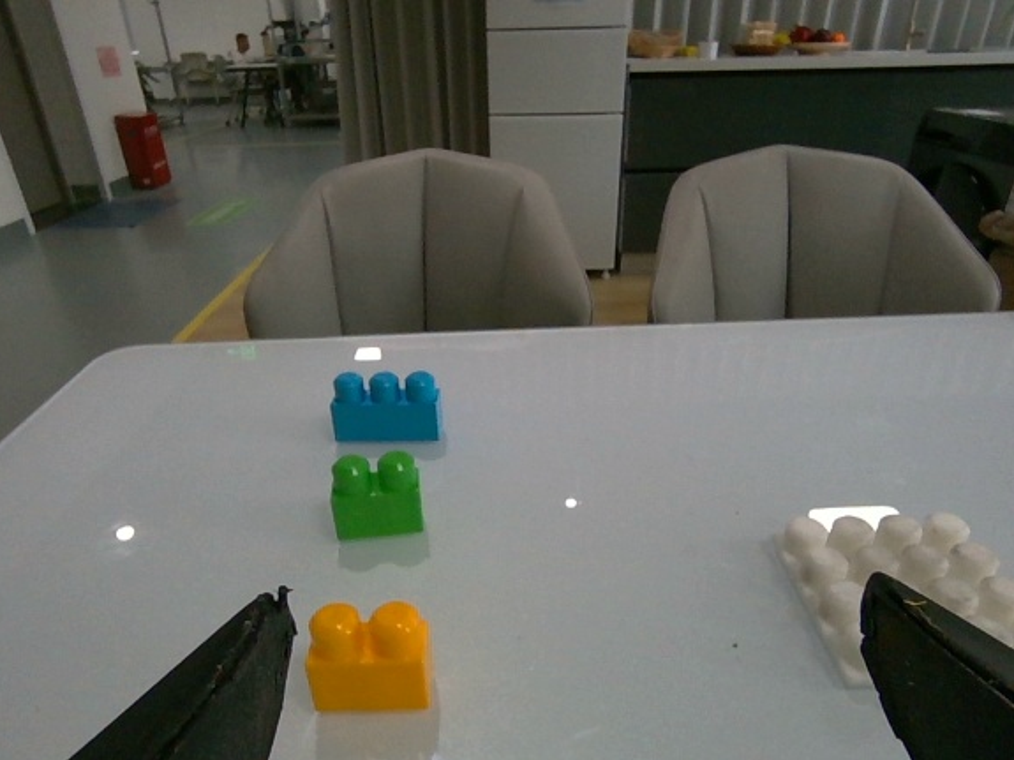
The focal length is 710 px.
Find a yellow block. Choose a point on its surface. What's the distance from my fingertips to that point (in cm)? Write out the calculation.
Where the fingertips would meet: pixel (554, 582), depth ≈ 10.2 cm
Yellow block: pixel (371, 658), depth ≈ 36.8 cm
Ahead = object depth − fingertip depth = 36.8 − 10.2 = 26.6 cm
Right of the fingertips ≈ -7.3 cm
Down from the fingertips ≈ 9.6 cm
Straight-line distance = √(ahead² + right² + down²) = √(26.6² + (-7.3)² + 9.6²) = 29.2 cm
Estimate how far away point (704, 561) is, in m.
0.49
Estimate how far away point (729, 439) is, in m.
0.64
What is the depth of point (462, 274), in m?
1.05
